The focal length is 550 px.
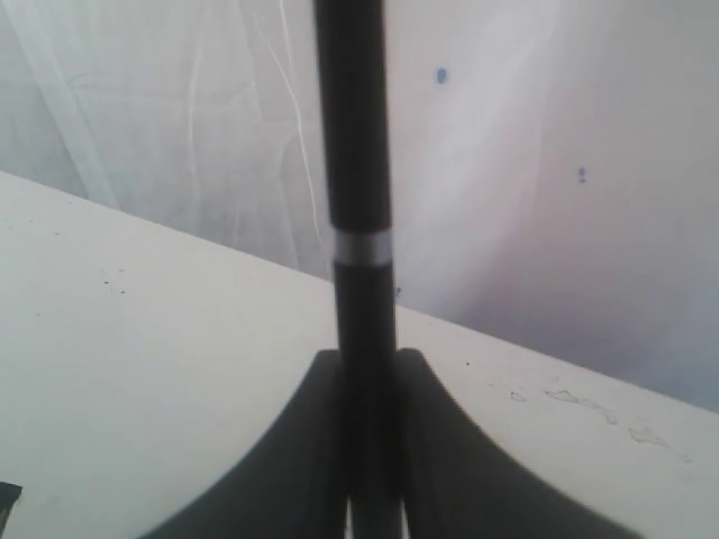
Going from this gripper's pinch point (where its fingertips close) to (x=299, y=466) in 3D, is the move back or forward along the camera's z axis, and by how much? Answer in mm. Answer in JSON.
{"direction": "back", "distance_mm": 44}

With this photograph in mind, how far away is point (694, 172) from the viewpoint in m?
0.332

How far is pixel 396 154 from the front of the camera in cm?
43.7

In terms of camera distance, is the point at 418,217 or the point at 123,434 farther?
the point at 418,217

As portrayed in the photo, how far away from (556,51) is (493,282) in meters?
0.190

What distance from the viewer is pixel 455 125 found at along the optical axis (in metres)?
0.393

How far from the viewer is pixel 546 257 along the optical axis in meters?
0.413

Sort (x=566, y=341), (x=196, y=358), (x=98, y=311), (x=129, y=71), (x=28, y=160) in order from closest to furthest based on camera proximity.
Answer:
(x=196, y=358), (x=98, y=311), (x=566, y=341), (x=129, y=71), (x=28, y=160)

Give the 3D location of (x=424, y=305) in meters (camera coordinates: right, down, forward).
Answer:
(0.061, 0.056, 0.511)

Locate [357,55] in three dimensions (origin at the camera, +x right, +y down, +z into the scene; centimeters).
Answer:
(0.0, -2.7, 7.9)

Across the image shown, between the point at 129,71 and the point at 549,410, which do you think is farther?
the point at 129,71

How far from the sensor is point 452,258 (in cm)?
46.2

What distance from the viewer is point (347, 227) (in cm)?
8.8

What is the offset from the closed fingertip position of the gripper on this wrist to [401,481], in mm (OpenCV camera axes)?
(7, 11, -15)

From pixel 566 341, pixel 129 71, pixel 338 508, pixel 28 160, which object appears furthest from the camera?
pixel 28 160

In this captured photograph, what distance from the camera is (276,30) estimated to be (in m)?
0.437

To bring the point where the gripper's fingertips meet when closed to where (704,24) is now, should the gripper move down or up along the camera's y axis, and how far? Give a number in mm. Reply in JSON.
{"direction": "up", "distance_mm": 147}

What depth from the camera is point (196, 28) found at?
1.577 ft

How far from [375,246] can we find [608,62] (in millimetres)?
286

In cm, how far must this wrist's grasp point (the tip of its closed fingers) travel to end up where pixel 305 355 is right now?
25.9

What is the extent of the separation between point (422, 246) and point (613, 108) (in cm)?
19.1

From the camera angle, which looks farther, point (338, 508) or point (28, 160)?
point (28, 160)

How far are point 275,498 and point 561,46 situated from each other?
0.323 metres

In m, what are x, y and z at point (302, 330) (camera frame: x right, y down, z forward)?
(-0.039, 0.060, 0.390)

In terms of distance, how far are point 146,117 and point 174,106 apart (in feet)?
0.170

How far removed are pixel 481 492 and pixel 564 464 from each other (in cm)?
27.2

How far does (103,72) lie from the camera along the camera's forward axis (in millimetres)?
577
